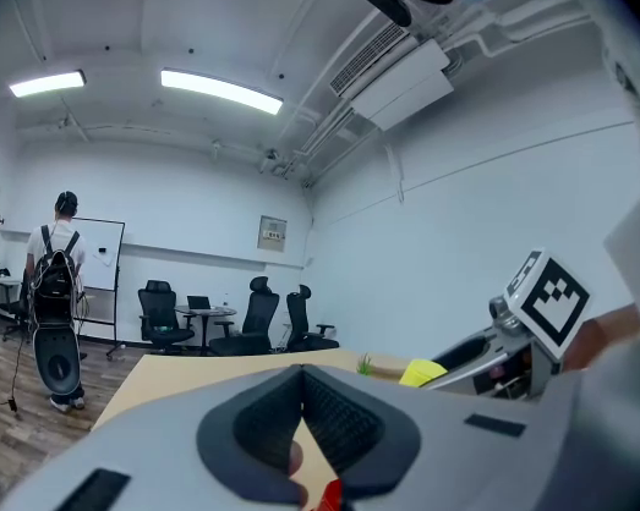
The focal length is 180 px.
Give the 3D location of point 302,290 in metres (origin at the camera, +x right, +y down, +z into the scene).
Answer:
(-0.198, 0.410, 2.121)

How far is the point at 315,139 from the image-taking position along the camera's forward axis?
2.320 m

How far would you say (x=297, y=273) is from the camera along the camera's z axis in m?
3.082

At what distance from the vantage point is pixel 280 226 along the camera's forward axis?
297.0 cm

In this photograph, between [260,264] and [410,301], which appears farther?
[260,264]

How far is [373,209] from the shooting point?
2.097 meters

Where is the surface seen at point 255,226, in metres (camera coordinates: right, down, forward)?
(-0.997, -0.460, 2.736)

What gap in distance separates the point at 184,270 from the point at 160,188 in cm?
125.7

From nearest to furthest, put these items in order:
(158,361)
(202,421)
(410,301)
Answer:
(202,421) → (158,361) → (410,301)

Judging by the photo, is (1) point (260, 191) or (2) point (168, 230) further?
(1) point (260, 191)

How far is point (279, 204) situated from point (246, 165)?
2.824 feet

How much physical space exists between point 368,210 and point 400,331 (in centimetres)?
136.5

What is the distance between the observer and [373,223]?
206.7 cm

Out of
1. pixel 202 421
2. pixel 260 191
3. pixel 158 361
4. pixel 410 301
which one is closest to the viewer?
pixel 202 421

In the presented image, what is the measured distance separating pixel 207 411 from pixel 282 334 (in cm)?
306.2

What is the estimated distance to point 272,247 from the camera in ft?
9.353

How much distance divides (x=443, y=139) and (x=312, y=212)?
2249 millimetres

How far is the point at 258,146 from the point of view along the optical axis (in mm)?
2469

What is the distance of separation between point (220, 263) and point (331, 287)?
1.641 meters

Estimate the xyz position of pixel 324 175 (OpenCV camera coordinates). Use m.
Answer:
(0.101, -1.381, 3.081)

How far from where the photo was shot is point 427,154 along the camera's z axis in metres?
1.594

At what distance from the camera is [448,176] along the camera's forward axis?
4.624 ft

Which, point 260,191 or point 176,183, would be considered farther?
point 260,191
